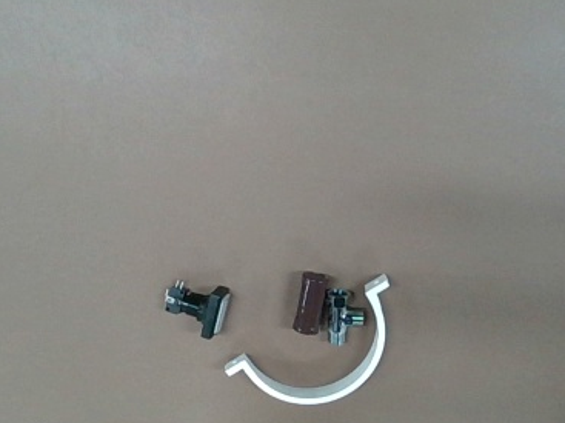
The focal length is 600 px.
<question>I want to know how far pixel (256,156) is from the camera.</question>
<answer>61.3 cm</answer>
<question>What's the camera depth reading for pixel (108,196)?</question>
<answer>62.3 cm</answer>
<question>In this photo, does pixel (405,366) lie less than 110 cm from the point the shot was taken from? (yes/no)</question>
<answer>yes</answer>
